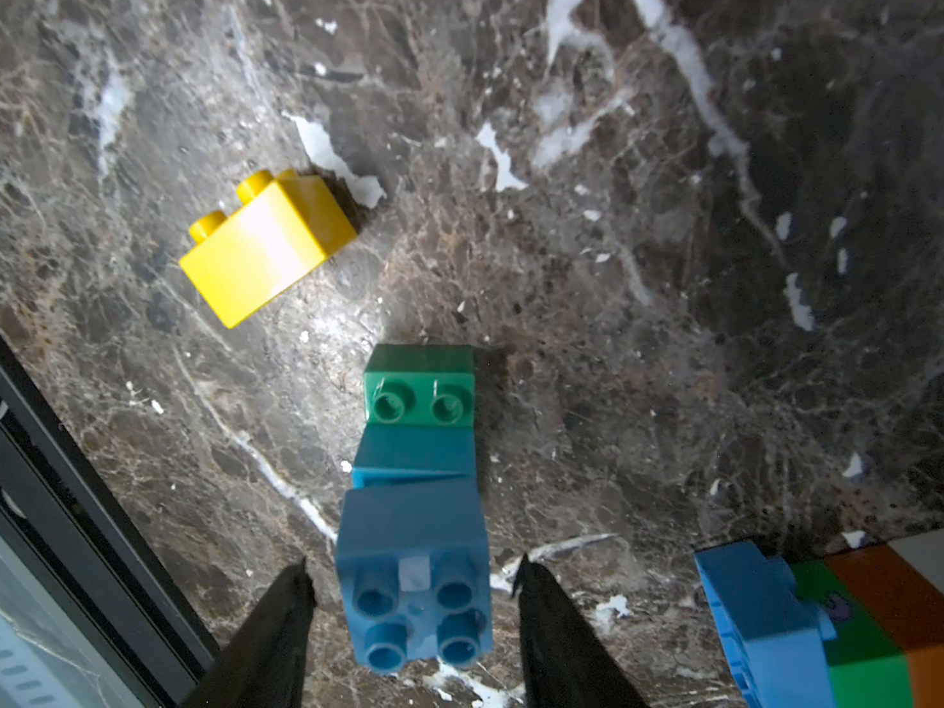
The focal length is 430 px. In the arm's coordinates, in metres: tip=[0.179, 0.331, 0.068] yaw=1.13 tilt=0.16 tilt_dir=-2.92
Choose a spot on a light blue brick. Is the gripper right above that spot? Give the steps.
Light blue brick: pixel (404, 454)
Where the gripper would land: (411, 580)
Error right in the image: about -0.005 m
Error up in the image: about 0.015 m
Image right, in the arm's axes = (cos(yaw), sin(yaw)) = (cos(1.13), sin(1.13)) = (0.427, 0.904)
Image up, in the arm's axes = (-sin(yaw), cos(yaw)) = (-0.904, 0.427)
Move = error right * image right + error up * image up = -0.005 * (0.427, 0.904) + 0.015 * (-0.904, 0.427) = (-0.016, 0.002) m
New position = tip + move = (0.179, 0.331) + (-0.016, 0.002) = (0.163, 0.333) m
Distance to move = sqrt((-0.016)^2 + 0.002^2) = 0.016 m
Lined up (within 0.02 m)? 0.016 < 0.02, so yes
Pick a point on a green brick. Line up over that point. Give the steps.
Green brick: pixel (417, 379)
Where the gripper would land: (411, 580)
Error right in the image: about -0.002 m
Error up in the image: about 0.029 m
Image right, in the arm's axes = (cos(yaw), sin(yaw)) = (cos(1.13), sin(1.13)) = (0.427, 0.904)
Image up, in the arm's axes = (-sin(yaw), cos(yaw)) = (-0.904, 0.427)
Move = error right * image right + error up * image up = -0.002 * (0.427, 0.904) + 0.029 * (-0.904, 0.427) = (-0.027, 0.011) m
New position = tip + move = (0.179, 0.331) + (-0.027, 0.011) = (0.152, 0.342) m
Distance to move = sqrt((-0.027)^2 + 0.011^2) = 0.029 m
Already lined up (within 0.02 m)? 0.029 >= 0.02, so no
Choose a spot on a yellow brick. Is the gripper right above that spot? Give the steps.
Yellow brick: pixel (259, 248)
Where the gripper would land: (411, 580)
Error right in the image: about -0.039 m
Error up in the image: about 0.064 m
Image right, in the arm's axes = (cos(yaw), sin(yaw)) = (cos(1.13), sin(1.13)) = (0.427, 0.904)
Image up, in the arm's axes = (-sin(yaw), cos(yaw)) = (-0.904, 0.427)
Move = error right * image right + error up * image up = -0.039 * (0.427, 0.904) + 0.064 * (-0.904, 0.427) = (-0.075, -0.008) m
New position = tip + move = (0.179, 0.331) + (-0.075, -0.008) = (0.104, 0.323) m
Distance to move = sqrt((-0.075)^2 + (-0.008)^2) = 0.075 m
Lined up (within 0.02 m)? 0.075 >= 0.02, so no
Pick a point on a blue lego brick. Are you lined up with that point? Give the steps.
Blue lego brick: pixel (412, 536)
Where the gripper would land: (411, 580)
Error right in the image: about 0.000 m
Error up in the image: about 0.014 m
Image right, in the arm's axes = (cos(yaw), sin(yaw)) = (cos(1.13), sin(1.13)) = (0.427, 0.904)
Image up, in the arm's axes = (-sin(yaw), cos(yaw)) = (-0.904, 0.427)
Move = error right * image right + error up * image up = 0.000 * (0.427, 0.904) + 0.014 * (-0.904, 0.427) = (-0.013, 0.006) m
New position = tip + move = (0.179, 0.331) + (-0.013, 0.006) = (0.166, 0.337) m
Distance to move = sqrt((-0.013)^2 + 0.006^2) = 0.014 m
Lined up (within 0.02 m)? 0.014 < 0.02, so yes
